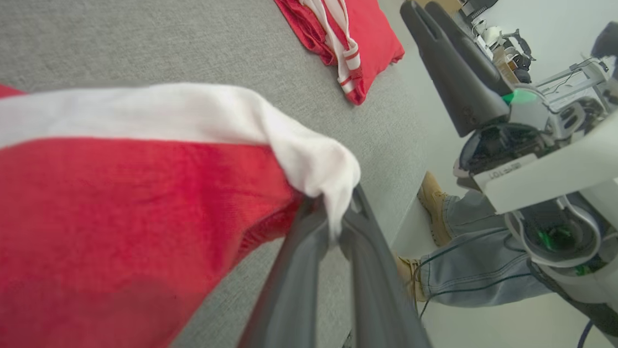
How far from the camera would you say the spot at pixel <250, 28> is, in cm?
23cm
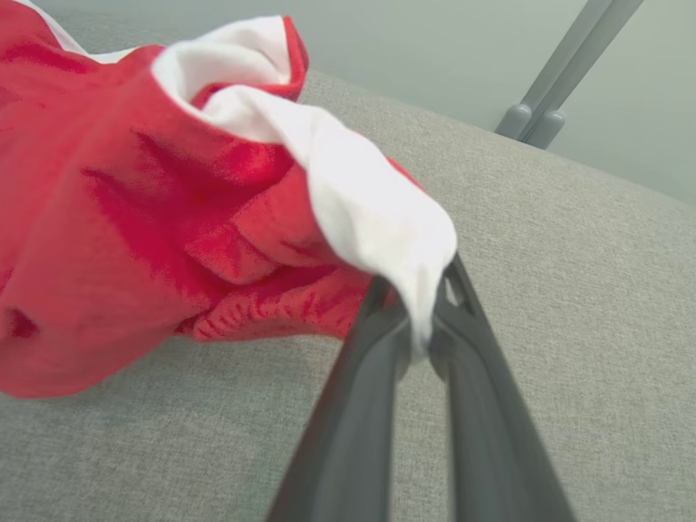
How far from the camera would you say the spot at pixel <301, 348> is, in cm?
21cm
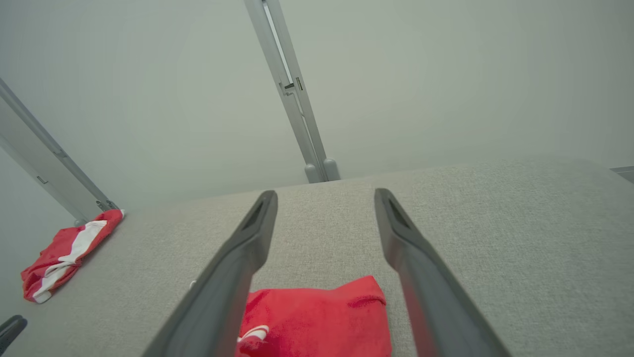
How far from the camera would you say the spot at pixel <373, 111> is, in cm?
67cm
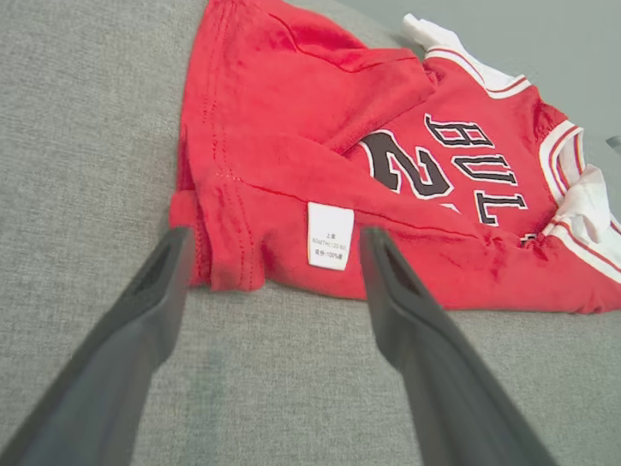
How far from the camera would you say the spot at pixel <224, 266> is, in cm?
16cm
